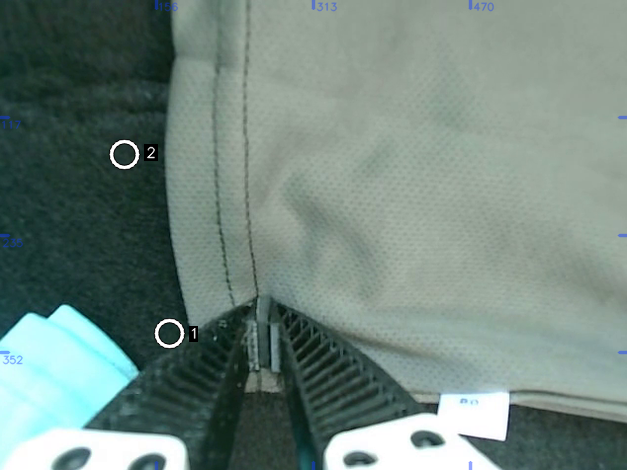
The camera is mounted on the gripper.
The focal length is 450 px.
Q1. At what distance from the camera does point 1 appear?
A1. Roughly 14.0 centimetres from the viewpoint.

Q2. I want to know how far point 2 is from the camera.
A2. About 13.3 centimetres from the camera.

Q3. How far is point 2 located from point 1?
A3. 5.6 centimetres

